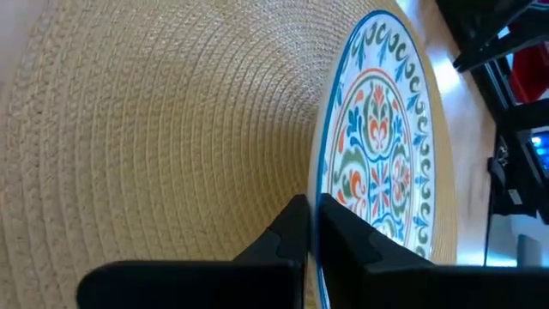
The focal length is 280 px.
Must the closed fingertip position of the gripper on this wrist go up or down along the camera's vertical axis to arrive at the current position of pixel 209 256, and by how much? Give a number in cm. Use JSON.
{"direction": "down", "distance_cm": 2.7}

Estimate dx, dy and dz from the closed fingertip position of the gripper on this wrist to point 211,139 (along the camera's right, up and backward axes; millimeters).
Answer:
(-43, 28, -30)

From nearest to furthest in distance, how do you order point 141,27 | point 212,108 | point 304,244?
point 304,244 < point 141,27 < point 212,108

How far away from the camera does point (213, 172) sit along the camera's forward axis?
13.8 centimetres

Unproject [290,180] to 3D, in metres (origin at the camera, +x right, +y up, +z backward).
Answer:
(0.008, -0.014, -0.170)

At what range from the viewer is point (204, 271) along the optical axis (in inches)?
1.36

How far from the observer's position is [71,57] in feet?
0.34

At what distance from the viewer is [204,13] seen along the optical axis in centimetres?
14.5

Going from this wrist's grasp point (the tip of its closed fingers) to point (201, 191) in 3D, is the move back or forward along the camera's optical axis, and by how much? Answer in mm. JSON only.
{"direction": "forward", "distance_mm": 23}

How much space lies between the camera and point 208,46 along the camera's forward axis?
145 mm

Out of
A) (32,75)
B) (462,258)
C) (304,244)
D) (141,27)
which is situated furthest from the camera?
(462,258)

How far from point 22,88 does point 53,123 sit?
13 millimetres

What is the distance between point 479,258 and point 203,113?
0.41 meters

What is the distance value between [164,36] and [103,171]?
68 mm

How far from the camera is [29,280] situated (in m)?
0.09

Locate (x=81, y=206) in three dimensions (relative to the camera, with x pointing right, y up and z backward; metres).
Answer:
(-0.072, -0.018, -0.101)

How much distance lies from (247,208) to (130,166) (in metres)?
0.06

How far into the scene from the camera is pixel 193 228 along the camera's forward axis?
12.8cm

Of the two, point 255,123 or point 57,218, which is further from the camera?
point 255,123

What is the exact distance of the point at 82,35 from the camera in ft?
0.35

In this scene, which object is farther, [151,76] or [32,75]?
[151,76]

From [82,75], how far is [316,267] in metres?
0.11

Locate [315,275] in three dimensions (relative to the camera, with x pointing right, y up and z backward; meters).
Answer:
(0.011, -0.035, -0.083)

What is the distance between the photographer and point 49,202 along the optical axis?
0.311 ft

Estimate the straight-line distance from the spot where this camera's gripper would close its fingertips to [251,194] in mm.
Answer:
48

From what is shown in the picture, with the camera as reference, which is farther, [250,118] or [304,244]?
[250,118]

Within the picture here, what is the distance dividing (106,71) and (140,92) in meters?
0.01
